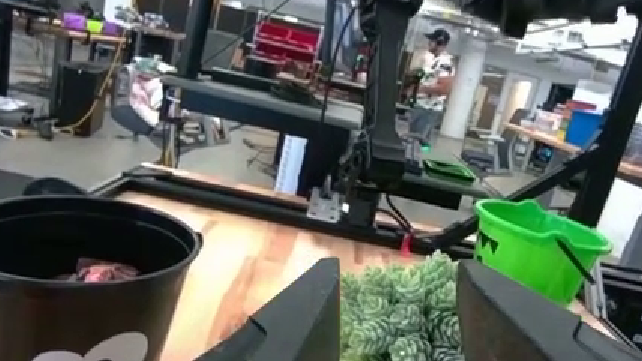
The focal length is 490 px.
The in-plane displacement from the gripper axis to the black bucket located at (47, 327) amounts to 17.8 cm left and 10.1 cm down.
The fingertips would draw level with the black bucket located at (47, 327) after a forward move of 12.4 cm.
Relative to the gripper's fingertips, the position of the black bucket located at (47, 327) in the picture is lower.
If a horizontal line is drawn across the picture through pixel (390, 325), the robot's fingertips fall above it.
